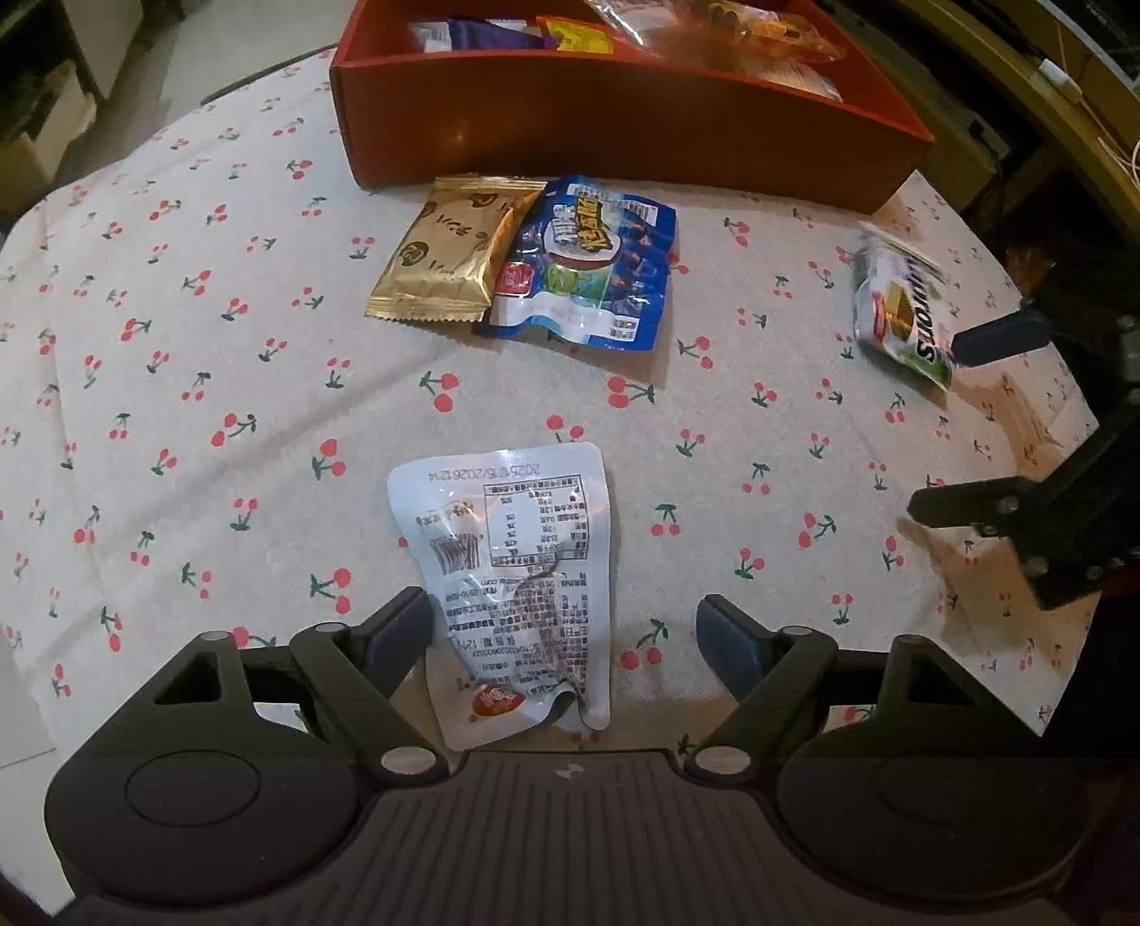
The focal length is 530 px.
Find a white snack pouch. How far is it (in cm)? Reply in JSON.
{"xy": [517, 570], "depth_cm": 15.6}
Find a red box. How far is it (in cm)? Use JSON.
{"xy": [642, 129], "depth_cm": 18.9}
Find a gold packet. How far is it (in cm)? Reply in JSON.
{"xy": [453, 250], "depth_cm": 17.8}
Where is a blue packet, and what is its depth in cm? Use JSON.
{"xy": [592, 275], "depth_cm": 18.4}
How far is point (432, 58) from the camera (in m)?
0.14
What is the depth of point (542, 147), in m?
0.20
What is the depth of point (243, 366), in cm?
16.9
